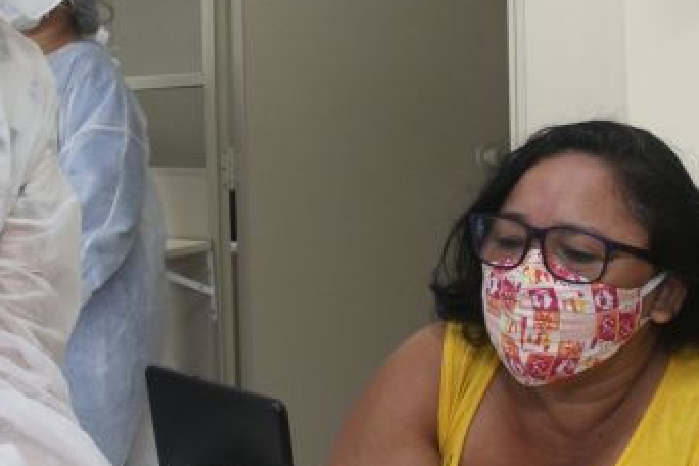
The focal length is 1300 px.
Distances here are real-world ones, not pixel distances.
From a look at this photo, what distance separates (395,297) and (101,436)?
3.18ft

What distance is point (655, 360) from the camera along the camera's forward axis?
1.44 meters

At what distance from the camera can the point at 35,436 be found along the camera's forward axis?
1275 millimetres

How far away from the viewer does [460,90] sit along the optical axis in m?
3.37

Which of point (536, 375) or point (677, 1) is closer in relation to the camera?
point (536, 375)

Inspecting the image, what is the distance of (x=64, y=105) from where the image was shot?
2606mm

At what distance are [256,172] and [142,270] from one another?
1.64 ft

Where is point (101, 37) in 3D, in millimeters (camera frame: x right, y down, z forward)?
(-528, -416, 2764)

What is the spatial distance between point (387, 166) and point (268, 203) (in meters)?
0.35

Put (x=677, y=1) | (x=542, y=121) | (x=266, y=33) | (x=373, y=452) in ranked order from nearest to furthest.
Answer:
(x=373, y=452) → (x=677, y=1) → (x=542, y=121) → (x=266, y=33)

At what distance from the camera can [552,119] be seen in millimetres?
2274

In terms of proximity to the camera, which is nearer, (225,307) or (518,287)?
(518,287)

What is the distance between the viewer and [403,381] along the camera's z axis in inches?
59.1

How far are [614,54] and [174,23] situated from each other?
1664 mm

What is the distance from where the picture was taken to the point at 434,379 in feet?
4.89

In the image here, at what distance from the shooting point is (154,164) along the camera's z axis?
11.4ft

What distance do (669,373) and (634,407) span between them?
6 centimetres

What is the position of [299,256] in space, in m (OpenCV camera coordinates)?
(-0.12, 0.06, 3.14)

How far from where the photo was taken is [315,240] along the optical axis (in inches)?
125

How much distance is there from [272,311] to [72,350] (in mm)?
631

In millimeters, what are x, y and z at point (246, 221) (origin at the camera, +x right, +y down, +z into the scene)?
(-240, -27, 3047)

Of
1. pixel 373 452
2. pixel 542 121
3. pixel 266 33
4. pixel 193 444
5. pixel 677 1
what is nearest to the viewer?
pixel 193 444

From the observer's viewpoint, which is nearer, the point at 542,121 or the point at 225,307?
the point at 542,121
